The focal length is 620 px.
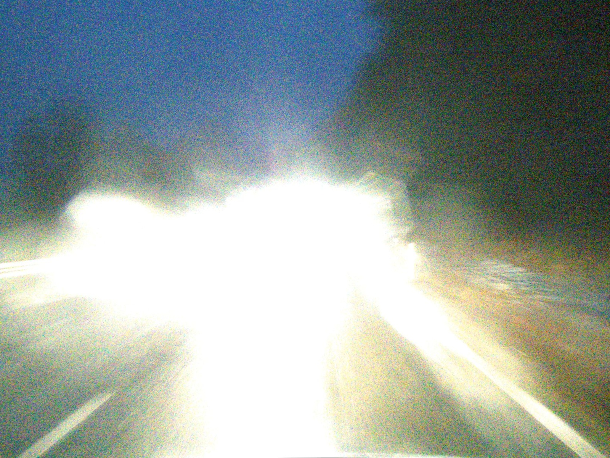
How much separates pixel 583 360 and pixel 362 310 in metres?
5.17

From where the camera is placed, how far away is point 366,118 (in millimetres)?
43633

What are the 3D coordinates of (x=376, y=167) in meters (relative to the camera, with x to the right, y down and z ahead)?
(6.21, -5.12, 53.52)

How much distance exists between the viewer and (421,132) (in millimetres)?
33290

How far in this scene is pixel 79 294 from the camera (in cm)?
1403

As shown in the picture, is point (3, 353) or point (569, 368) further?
point (3, 353)

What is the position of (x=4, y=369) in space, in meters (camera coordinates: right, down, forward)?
(-3.16, 1.40, 6.60)

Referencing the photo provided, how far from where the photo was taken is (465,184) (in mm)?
31565

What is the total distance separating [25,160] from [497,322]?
5700 cm

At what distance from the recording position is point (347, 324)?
382 inches

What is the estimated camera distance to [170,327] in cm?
941

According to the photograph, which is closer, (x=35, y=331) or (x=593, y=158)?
(x=35, y=331)

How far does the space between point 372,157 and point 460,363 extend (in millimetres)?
48120

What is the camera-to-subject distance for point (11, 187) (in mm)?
60150

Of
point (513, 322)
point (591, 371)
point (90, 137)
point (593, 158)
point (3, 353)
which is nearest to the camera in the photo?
point (591, 371)

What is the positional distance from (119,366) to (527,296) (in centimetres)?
781

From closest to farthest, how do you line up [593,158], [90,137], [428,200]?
[593,158] < [428,200] < [90,137]

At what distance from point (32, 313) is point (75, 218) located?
47.9 metres

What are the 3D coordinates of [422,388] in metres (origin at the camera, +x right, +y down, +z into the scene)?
(1.15, 1.48, 5.96)

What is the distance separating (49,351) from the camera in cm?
751

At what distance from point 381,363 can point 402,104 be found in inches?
1023

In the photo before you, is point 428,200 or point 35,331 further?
point 428,200

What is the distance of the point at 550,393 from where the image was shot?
5.26 meters
